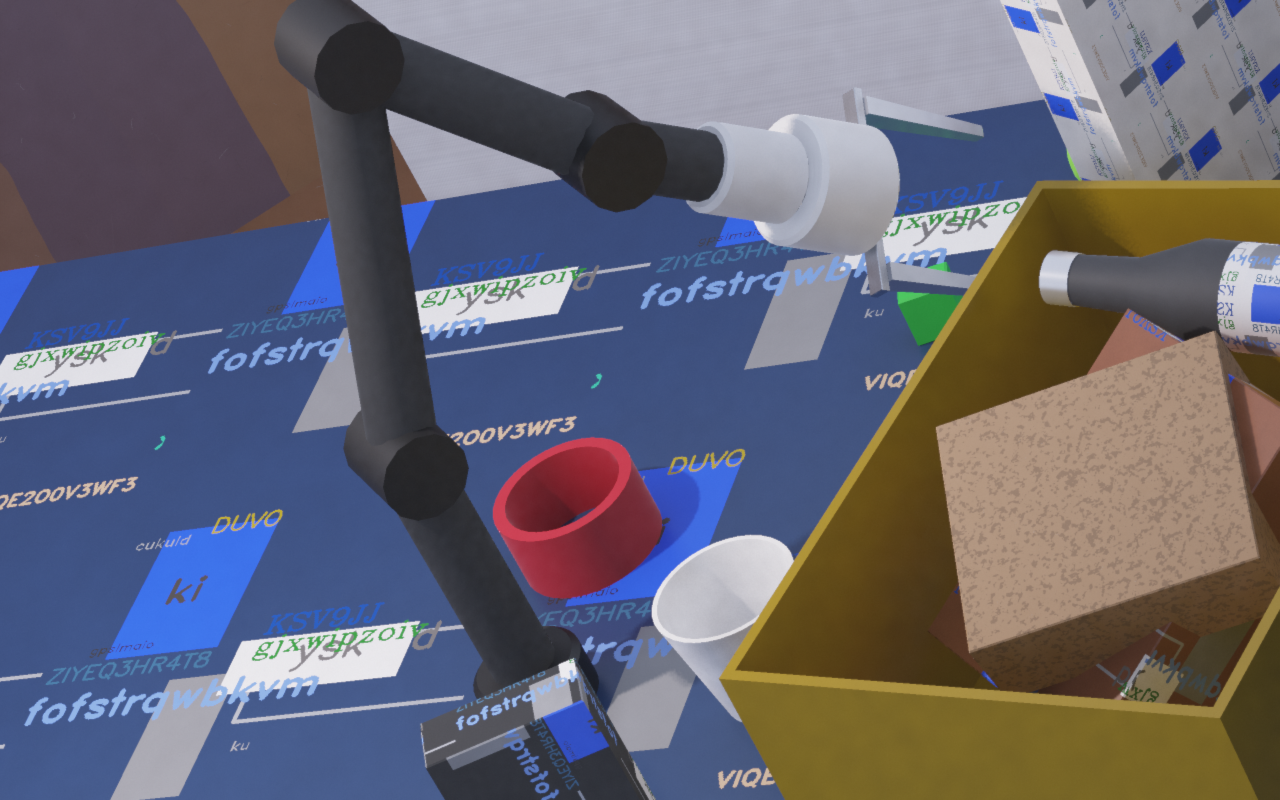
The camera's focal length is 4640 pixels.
How far from the camera would you say the box at (1105,515) is? Report lengths in centimeters. Tell me briefly. 240 cm from the camera.
Please report the distance between the lens and the spot at (809,730). Report lengths in centimeters. Tell me briefly. Depth: 241 cm.
Depth of the bottle at (1180,289) from the viewer? Report lengths in centimeters. Tell me briefly. Roughly 251 cm.
Distance from the box at (1105,515) to the spot at (1039,320)? Report lengths in centimeters. Answer in a sentence. They're about 26 cm apart.
What's the camera's distance to the spot at (698,136)? Report lengths in centimeters. Answer in a sentence. The camera is 262 cm from the spot at (698,136).
How far is the spot at (985,425) from me, looking through this camera? Report lengths in centimeters. Answer in a sentence. It's roughly 246 cm from the lens.
Does the gap between the lens and the spot at (860,561) exceed 410 cm? No
What's the distance to the spot at (634,206) from the camera position? Report lengths in centimeters. Answer in a sentence. The depth is 259 cm.
